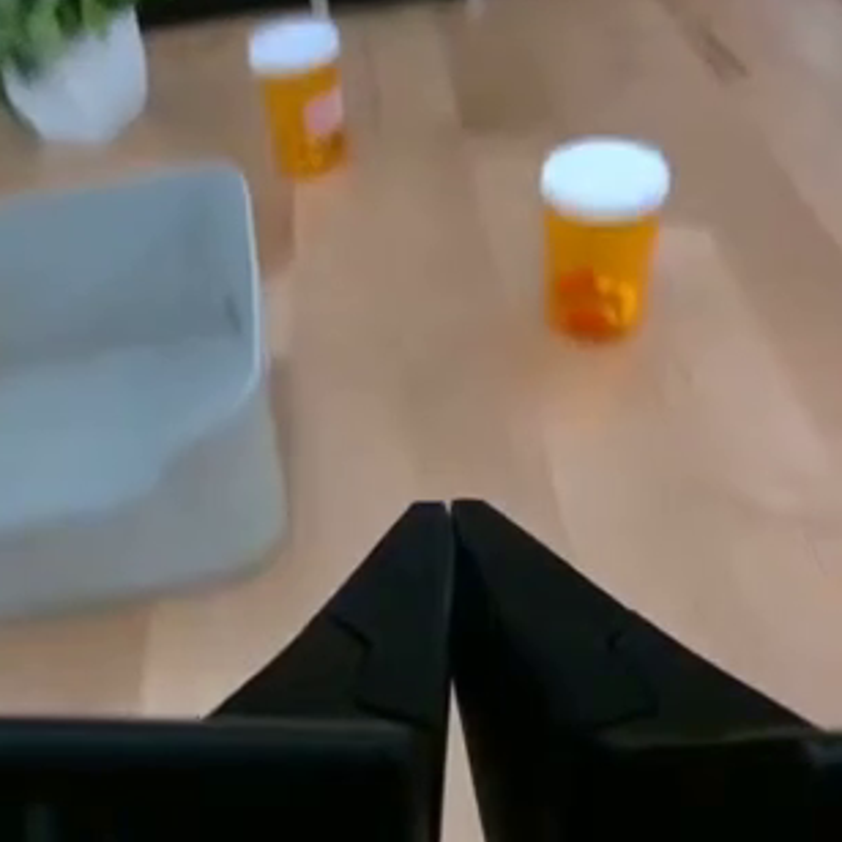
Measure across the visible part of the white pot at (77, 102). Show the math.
Physical size ≈ 7.3 cm
Edges: (30, 123), (142, 62)
Size in the image = √((142 − 30)² + (123 − 62)²) = 128 px
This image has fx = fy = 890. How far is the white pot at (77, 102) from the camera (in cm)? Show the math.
Distance from the camera = focal length × physical size ÷ size in the image = 890 × 7.3 ÷ 128 = 50.8 cm
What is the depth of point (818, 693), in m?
0.24
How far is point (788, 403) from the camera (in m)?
0.32
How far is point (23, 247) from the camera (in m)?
0.35
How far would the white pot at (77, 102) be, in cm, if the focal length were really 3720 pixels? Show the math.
Distance from the camera = focal length × physical size ÷ size in the image = 3720 × 7.3 ÷ 128 = 212.2 cm
